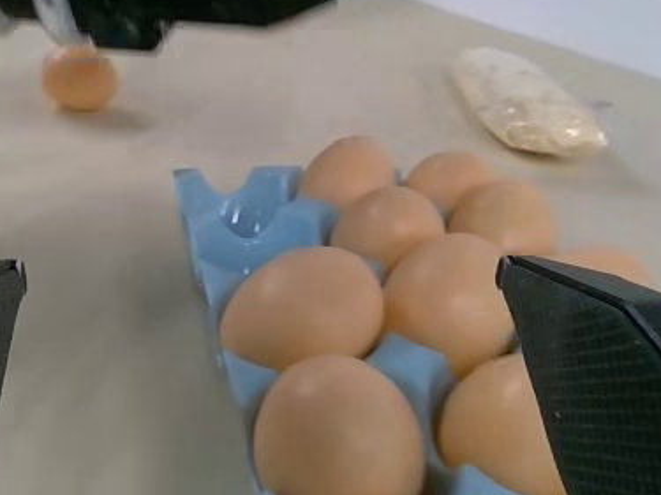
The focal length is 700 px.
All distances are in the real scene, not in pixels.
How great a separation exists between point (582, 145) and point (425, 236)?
9.64 inches

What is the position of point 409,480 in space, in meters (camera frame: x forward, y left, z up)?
(0.173, -0.018, -0.055)

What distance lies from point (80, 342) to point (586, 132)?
34.5cm

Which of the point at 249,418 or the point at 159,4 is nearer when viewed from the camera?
the point at 249,418

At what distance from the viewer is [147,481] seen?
191 mm

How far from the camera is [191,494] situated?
0.191 meters

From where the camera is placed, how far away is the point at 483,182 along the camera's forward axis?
309 mm

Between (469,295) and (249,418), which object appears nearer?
(249,418)

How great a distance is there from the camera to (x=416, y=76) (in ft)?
1.976

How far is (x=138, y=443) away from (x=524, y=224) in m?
0.167

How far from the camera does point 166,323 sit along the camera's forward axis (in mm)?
254

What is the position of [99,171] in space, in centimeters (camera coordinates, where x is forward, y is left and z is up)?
(36.0, 12.3, 4.1)

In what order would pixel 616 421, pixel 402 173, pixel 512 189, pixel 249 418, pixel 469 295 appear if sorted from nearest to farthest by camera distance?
1. pixel 616 421
2. pixel 249 418
3. pixel 469 295
4. pixel 512 189
5. pixel 402 173

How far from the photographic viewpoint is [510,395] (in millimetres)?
191

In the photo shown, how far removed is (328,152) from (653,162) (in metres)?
0.274

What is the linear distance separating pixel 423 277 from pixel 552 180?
0.241m

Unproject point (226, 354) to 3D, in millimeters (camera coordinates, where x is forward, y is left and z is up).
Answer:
(203, 30, -31)

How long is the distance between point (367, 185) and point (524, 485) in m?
0.150

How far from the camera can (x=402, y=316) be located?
224 millimetres

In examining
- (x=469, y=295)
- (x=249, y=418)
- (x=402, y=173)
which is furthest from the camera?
(x=402, y=173)

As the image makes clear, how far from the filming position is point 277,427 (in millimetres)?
169

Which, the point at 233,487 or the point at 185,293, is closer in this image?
the point at 233,487

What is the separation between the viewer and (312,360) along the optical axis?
0.182m
